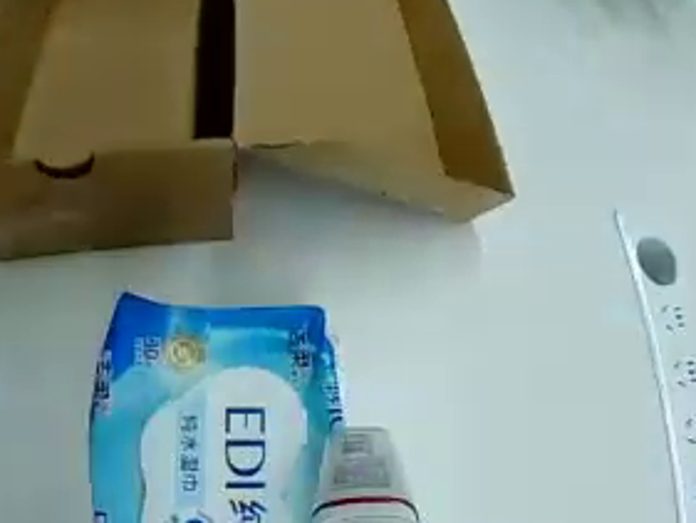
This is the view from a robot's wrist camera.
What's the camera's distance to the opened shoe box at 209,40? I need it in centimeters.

approximately 35 centimeters

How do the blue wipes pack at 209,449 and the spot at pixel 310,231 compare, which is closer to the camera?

the blue wipes pack at 209,449

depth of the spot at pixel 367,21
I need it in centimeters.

approximately 35 centimeters

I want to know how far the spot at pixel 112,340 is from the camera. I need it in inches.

approximately 9 inches

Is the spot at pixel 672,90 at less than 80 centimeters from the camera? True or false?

true

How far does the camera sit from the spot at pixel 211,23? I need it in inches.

approximately 14 inches

